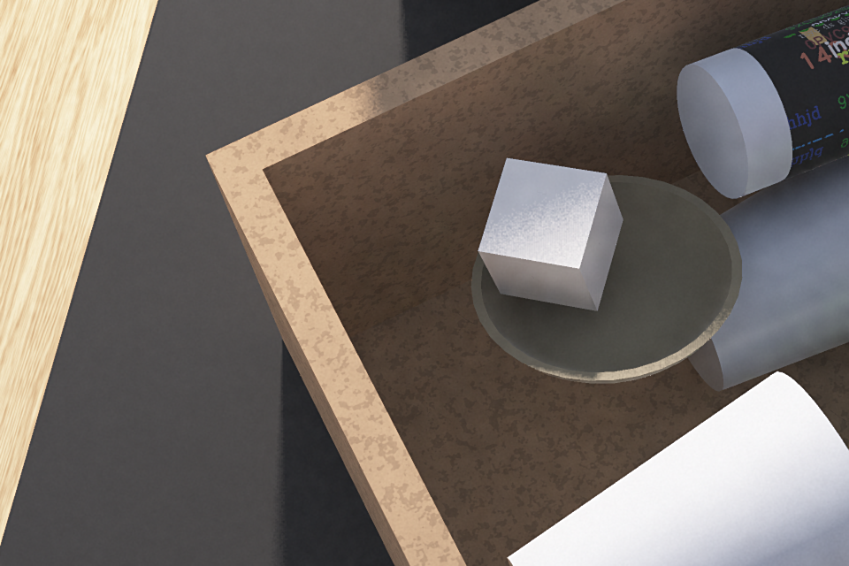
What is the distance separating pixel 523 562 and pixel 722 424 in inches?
2.53

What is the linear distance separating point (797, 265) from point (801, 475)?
0.386 ft

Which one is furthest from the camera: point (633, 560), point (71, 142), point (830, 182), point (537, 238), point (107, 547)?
point (71, 142)

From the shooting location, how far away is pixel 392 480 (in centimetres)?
52.7

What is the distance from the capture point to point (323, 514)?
655 millimetres

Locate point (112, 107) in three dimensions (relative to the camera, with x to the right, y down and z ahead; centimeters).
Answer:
(-23.5, -13.2, 148.8)

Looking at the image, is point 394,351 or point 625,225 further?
point 394,351

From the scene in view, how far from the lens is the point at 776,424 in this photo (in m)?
0.514

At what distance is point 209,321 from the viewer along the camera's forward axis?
27.39 inches

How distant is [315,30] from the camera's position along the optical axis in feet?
2.463

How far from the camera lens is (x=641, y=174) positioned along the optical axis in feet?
2.233

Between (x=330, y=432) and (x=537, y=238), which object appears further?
(x=330, y=432)

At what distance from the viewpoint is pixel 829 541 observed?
0.500 metres

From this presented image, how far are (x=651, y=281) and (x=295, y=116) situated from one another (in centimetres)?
12.1

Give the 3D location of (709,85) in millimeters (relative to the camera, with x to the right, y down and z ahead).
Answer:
(85, -59, 587)

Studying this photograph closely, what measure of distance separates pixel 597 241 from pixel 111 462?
0.647ft

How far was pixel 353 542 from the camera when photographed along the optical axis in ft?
2.129
